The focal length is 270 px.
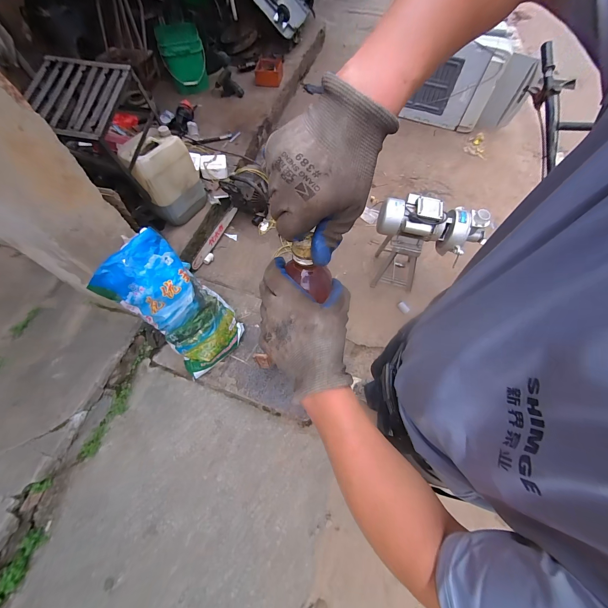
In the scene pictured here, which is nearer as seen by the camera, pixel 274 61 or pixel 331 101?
pixel 331 101

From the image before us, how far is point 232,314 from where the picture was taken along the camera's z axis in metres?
1.340

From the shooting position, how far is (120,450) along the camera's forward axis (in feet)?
3.688

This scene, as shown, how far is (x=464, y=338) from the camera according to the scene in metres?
0.313

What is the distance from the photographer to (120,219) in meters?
1.053

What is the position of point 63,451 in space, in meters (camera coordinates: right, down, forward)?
(-0.889, 0.546, 1.011)

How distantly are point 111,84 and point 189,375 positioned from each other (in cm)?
122.5

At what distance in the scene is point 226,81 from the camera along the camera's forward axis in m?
2.117

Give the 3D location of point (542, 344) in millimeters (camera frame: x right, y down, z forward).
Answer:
(188, 32, 214)

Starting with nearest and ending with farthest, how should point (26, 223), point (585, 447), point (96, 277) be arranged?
point (585, 447) < point (26, 223) < point (96, 277)

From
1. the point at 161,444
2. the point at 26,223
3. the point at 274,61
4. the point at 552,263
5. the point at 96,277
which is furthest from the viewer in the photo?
the point at 274,61

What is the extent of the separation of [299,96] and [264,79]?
1.026 ft

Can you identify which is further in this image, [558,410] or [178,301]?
[178,301]

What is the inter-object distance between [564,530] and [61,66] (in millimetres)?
1816

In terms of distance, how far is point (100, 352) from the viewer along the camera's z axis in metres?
1.183

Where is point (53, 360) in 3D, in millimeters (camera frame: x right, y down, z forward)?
(-1062, 239, 1166)

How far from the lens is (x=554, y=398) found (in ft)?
0.665

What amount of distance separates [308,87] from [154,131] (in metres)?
1.657

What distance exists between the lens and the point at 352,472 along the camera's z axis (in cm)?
26.8

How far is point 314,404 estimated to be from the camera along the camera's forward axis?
275mm

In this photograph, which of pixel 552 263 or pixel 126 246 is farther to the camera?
pixel 126 246

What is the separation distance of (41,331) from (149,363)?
483 mm

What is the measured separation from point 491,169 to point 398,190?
80.5 cm
